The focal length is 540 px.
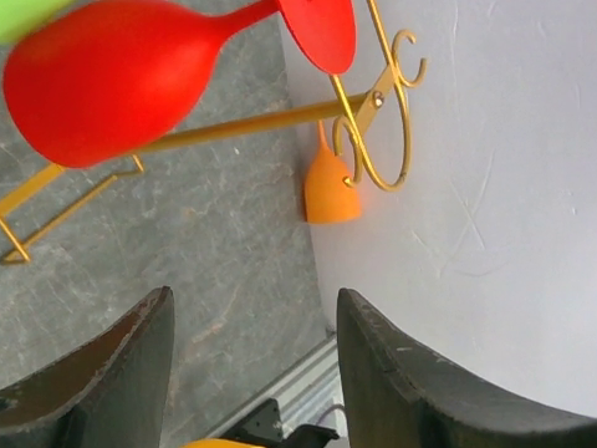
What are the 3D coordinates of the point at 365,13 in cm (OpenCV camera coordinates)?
(9.4, -30.1, 77.8)

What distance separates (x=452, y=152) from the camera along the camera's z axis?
0.76m

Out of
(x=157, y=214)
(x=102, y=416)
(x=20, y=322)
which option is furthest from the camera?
(x=157, y=214)

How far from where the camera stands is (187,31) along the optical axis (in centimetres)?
24.5

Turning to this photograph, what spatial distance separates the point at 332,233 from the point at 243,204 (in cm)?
20.9

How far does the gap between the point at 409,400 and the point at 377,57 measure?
76.0cm

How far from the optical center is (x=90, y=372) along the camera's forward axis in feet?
0.28

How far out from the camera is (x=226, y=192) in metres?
0.69

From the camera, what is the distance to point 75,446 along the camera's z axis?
6.4cm

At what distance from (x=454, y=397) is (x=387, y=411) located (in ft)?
0.05

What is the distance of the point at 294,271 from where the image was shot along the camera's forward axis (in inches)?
32.13

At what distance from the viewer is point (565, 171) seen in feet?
2.27

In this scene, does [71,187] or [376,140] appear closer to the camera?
[71,187]

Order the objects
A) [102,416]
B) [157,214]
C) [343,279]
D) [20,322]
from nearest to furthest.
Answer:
[102,416]
[20,322]
[157,214]
[343,279]

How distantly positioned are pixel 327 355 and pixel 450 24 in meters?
0.53

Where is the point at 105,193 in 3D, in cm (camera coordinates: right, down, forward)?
(-19.7, -3.1, 53.6)

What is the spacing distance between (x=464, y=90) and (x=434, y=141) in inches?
3.08

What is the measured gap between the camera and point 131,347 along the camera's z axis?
0.316 feet

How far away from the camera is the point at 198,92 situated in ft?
0.87

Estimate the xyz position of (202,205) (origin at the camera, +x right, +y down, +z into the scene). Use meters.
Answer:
(-0.119, -0.022, 0.653)

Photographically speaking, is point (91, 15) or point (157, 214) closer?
point (91, 15)

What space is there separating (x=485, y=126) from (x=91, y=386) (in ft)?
2.37

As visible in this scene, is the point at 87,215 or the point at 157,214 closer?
the point at 87,215
